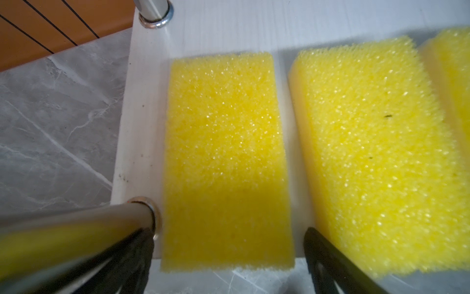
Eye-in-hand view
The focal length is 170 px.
Judging by the image, how wide do you think the end yellow sponge located at [226, 163] is? Answer in cm. A rough figure will do. Tell me briefly. Maybe 7 cm.
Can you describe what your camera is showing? A row of yellow sponges sits on a white shelf with shiny metal posts, with a grey marble-look floor visible beside it and dark gripper fingertips at the bottom edge.
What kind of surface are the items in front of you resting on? A white shelf
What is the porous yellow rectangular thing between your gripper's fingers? It looks like a yellow sponge.
